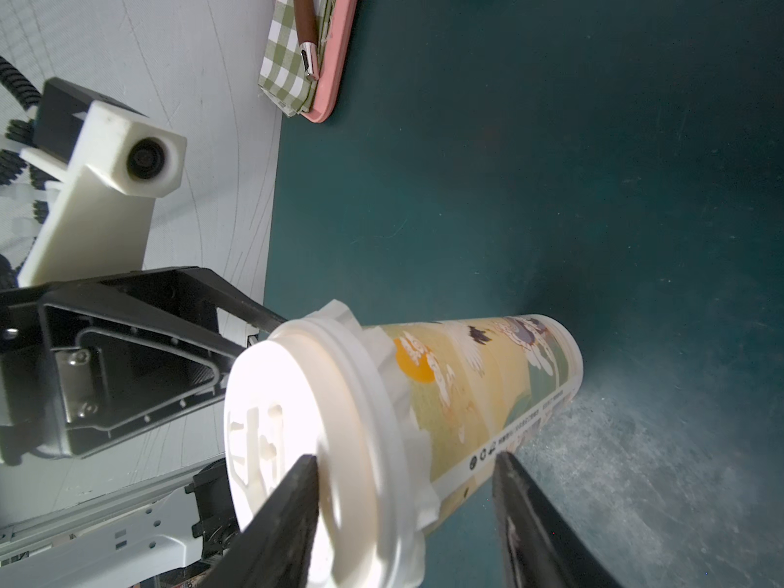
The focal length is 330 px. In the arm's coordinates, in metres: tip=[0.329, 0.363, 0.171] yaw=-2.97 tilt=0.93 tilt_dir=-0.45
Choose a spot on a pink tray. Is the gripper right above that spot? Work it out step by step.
Pink tray: pixel (320, 105)
Going straight down, the gripper lands at: (397, 477)
Gap right in the picture: about -0.298 m
Gap up in the picture: about 0.273 m
Picture right, in the arm's axes = (cos(yaw), sin(yaw)) = (cos(-2.97), sin(-2.97)) = (-0.985, -0.171)
Picture up, in the arm's axes = (-sin(yaw), cos(yaw)) = (0.171, -0.985)
Move = gap right * picture right + gap up * picture up = -0.298 * (-0.985, -0.171) + 0.273 * (0.171, -0.985) = (0.340, -0.218) m
Target = tip + move = (0.329, 0.363) + (0.340, -0.218) = (0.669, 0.145) m
Length of the move = sqrt(0.340^2 + (-0.218)^2) = 0.404 m
Lined up (within 0.02 m)? 0.404 >= 0.02, so no
